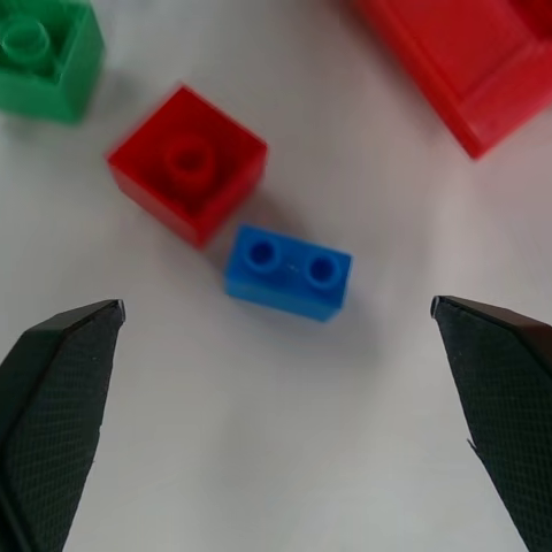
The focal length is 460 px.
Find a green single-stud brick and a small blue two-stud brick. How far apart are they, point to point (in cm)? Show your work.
Green single-stud brick: pixel (28, 48), depth ≈ 13.4 cm
Small blue two-stud brick: pixel (288, 273), depth ≈ 12.4 cm
Difference in the image plane ≈ 10.1 cm
Depth difference = 13.4 − 12.4 = 1.0 cm
Straight-line distance = √(difference in the image plane² + depth difference²) = √(10.1² + 1.0²) = 10.1 cm
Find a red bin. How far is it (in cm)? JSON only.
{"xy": [496, 69], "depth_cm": 12.4}
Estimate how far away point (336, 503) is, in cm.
12.7
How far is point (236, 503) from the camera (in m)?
0.12
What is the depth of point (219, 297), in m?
0.14
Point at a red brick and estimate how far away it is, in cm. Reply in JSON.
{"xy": [188, 165], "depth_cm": 13.3}
